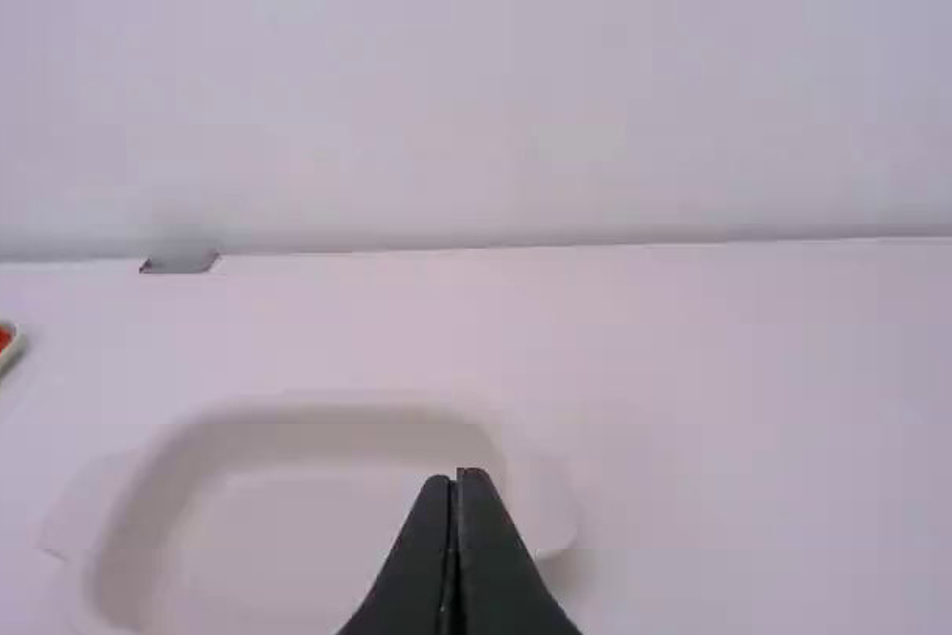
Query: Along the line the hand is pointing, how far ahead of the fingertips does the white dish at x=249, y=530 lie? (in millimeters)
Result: 155 mm
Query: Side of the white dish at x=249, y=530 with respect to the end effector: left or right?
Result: left
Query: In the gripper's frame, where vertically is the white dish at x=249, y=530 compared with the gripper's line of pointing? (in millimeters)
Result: 180 mm down
